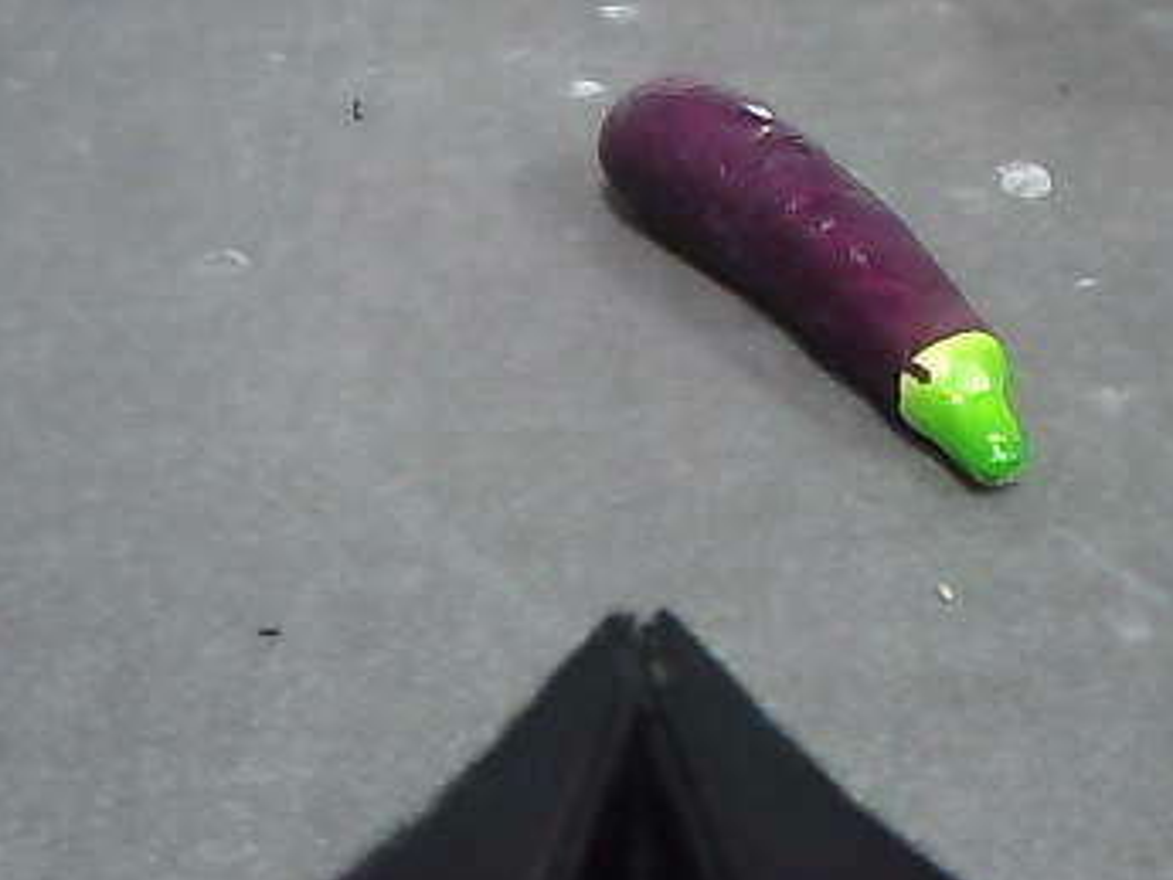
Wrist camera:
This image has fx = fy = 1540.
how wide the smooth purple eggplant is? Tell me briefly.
Just about 3.9 cm.
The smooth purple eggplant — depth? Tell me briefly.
Depth: 36.8 cm.
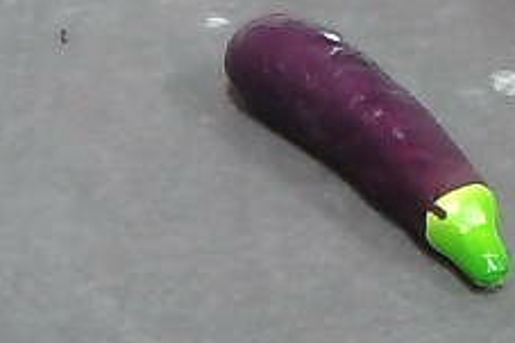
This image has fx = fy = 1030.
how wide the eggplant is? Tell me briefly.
Just about 4.0 cm.
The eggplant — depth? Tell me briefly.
Depth: 36.5 cm.
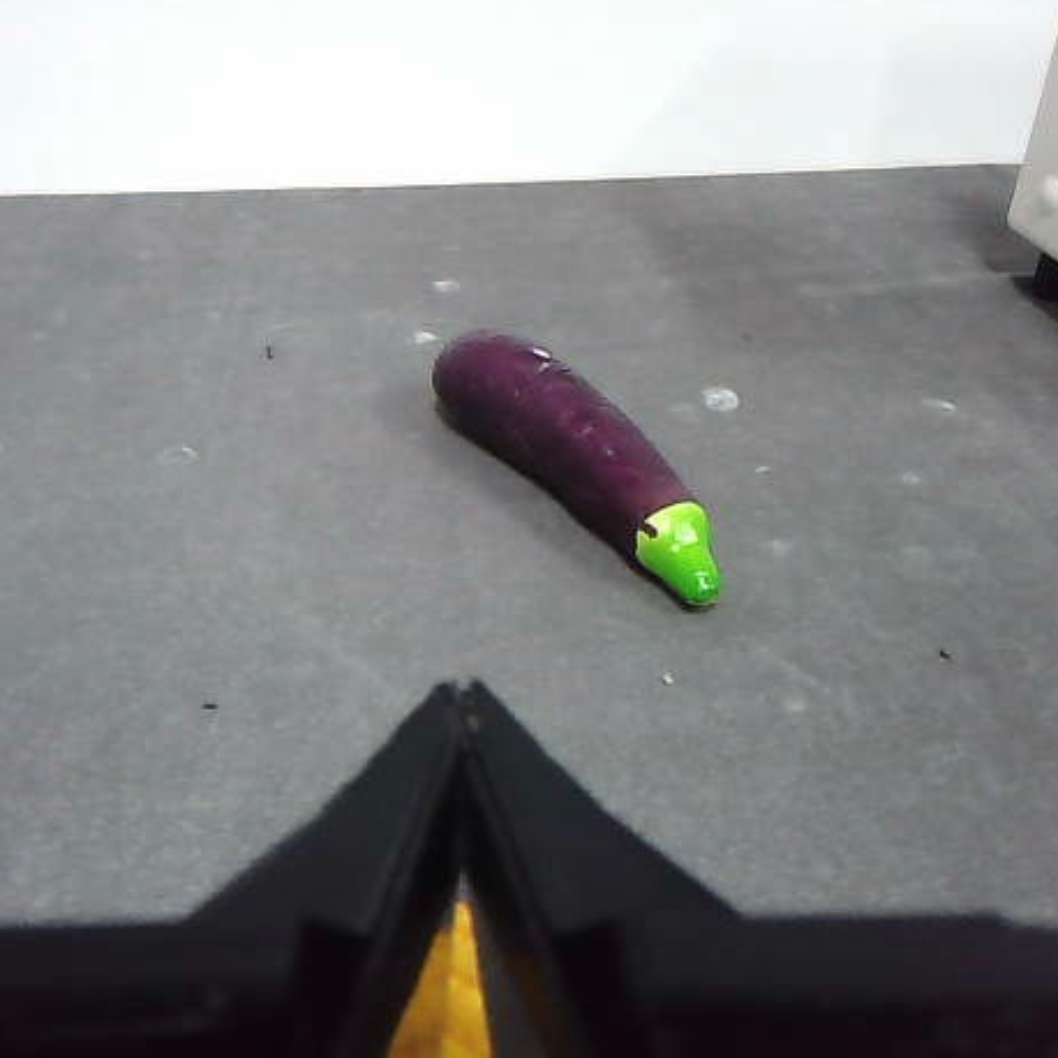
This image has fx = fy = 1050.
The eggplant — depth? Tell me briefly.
Depth: 36.5 cm.
